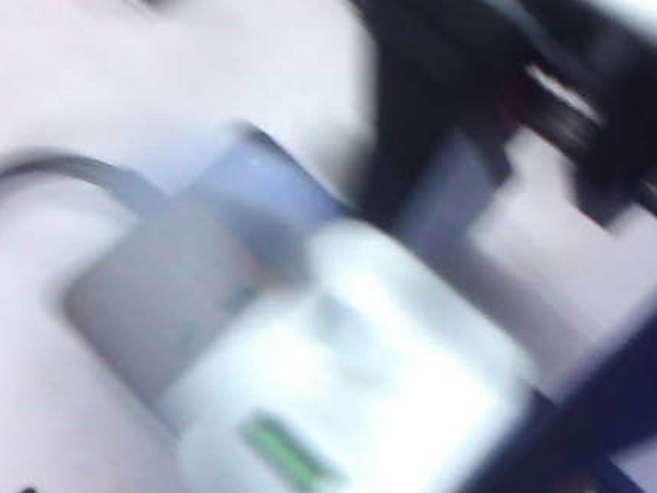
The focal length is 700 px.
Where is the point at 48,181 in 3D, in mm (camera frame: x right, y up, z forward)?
(-85, 20, 222)

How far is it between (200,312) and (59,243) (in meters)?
0.066

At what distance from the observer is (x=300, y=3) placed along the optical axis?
9.41 inches

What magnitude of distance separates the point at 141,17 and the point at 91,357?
0.367ft

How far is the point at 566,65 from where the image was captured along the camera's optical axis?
122 millimetres

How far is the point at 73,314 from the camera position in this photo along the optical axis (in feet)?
0.588

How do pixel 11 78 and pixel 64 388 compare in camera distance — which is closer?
pixel 64 388

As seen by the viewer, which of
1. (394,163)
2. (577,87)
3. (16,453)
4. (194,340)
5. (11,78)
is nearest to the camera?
(577,87)

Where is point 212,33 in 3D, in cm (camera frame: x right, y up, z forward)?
(-3.9, 7.1, 23.6)

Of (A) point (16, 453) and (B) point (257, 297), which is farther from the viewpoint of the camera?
(A) point (16, 453)

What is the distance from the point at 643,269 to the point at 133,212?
159 mm

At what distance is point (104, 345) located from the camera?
177 millimetres

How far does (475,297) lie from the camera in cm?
21.3

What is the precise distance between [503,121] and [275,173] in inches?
2.73

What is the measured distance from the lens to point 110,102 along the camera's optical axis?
229 mm

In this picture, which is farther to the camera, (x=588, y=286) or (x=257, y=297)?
(x=588, y=286)

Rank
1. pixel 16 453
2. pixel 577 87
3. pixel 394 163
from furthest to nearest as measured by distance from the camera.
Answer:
pixel 16 453 → pixel 394 163 → pixel 577 87

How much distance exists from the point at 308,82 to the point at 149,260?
0.085 metres

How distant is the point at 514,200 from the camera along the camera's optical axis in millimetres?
221

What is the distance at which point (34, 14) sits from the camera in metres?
0.237

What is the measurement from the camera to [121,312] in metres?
0.178

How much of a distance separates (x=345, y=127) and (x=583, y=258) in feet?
0.285

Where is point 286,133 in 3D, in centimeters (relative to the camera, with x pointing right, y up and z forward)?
(-1.3, 3.6, 22.7)
